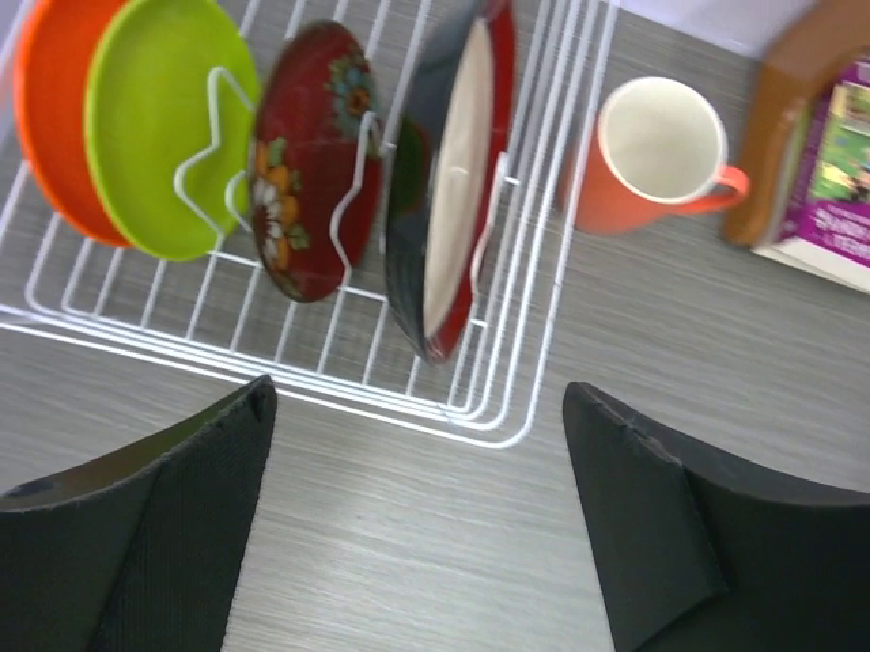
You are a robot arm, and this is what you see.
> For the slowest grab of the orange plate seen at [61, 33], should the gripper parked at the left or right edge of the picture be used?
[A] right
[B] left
A
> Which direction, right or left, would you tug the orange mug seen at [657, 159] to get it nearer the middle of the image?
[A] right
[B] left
B
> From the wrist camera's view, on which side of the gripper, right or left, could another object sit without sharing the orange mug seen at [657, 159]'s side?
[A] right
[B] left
B
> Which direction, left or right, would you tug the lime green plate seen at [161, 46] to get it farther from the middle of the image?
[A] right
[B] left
B
